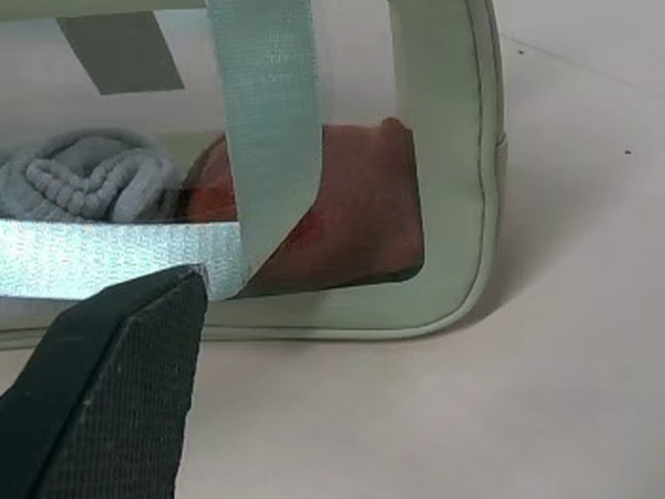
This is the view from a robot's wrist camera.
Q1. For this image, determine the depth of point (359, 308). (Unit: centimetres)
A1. I'd say 26 cm.

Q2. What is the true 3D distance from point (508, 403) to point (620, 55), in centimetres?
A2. roughly 20 cm

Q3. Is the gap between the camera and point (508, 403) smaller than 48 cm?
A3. yes

